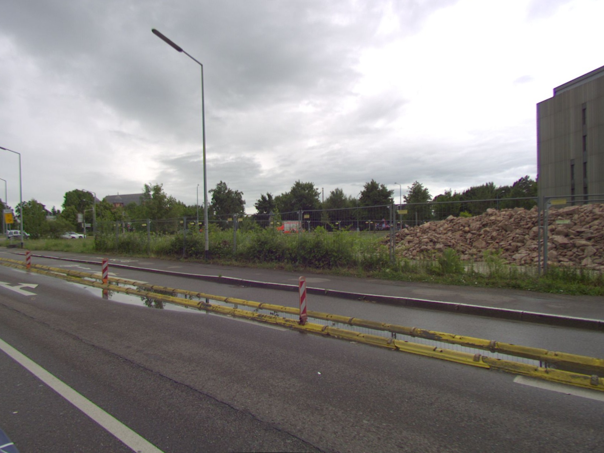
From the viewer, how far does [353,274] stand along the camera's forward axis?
1118 cm

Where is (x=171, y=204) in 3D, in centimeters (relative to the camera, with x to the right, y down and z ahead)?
(-1139, -184, 3214)

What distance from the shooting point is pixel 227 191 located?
7193 centimetres

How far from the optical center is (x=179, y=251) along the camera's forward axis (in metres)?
17.7

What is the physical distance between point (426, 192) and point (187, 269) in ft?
232

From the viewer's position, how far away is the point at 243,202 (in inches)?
2779

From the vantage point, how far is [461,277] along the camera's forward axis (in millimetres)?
9427

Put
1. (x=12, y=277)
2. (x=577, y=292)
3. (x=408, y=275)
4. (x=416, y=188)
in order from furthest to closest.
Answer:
(x=416, y=188)
(x=12, y=277)
(x=408, y=275)
(x=577, y=292)

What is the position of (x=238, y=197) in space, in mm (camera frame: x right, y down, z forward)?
(-12078, -5268, 71100)

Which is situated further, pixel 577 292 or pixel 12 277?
pixel 12 277

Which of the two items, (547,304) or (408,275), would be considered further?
(408,275)

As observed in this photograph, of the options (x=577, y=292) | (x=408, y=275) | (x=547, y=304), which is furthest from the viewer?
(x=408, y=275)

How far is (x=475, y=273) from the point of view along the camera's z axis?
9.53m

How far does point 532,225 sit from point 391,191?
5811 cm

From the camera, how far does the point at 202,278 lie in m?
12.0

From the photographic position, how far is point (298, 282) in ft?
34.5

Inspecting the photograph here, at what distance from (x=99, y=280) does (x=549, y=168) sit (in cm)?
7961

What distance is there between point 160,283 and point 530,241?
1348 centimetres

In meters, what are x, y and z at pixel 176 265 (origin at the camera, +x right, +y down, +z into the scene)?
(-5.43, 1.63, 15.86)

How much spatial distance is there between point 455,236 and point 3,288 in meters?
17.7

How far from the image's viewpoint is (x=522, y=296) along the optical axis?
8080mm

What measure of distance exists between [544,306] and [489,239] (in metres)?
10.6

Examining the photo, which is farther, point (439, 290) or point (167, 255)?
point (167, 255)
